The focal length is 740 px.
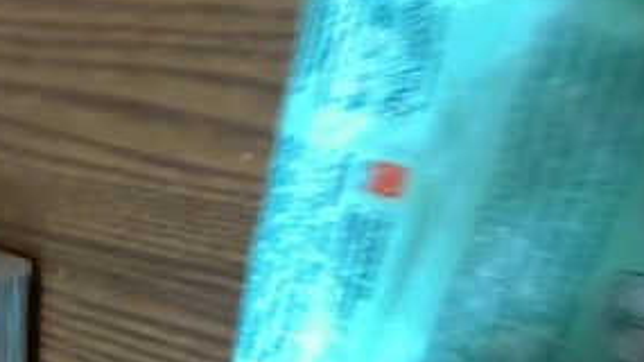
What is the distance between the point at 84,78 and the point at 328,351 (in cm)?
8.9

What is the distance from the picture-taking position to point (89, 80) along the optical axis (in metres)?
0.167

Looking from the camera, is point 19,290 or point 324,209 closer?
point 324,209

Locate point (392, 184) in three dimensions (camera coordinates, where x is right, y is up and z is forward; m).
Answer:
(0.011, -0.001, 0.112)

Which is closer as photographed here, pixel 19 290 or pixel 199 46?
pixel 199 46

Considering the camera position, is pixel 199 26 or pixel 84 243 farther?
pixel 84 243

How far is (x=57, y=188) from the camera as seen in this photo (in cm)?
17.6

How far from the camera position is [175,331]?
166mm

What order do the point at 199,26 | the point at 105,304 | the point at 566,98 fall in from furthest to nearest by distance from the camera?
1. the point at 105,304
2. the point at 199,26
3. the point at 566,98

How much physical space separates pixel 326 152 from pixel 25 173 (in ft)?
0.320

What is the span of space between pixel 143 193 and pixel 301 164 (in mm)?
60

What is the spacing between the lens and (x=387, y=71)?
0.110 metres

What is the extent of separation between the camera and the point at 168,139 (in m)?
0.160

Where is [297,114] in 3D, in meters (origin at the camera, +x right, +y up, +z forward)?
(-0.004, 0.010, 0.117)

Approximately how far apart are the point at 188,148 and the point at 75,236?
0.134 feet

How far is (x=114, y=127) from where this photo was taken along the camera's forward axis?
0.166 meters

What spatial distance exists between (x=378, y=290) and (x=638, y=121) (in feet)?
0.150

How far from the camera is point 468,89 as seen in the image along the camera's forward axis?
0.105 meters

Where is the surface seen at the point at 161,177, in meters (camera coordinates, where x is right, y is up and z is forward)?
(-0.035, 0.001, 0.162)

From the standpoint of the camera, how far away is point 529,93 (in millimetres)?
101

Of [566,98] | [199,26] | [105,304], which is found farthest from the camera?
[105,304]

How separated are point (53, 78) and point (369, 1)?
0.093 m

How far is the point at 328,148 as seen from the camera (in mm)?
116
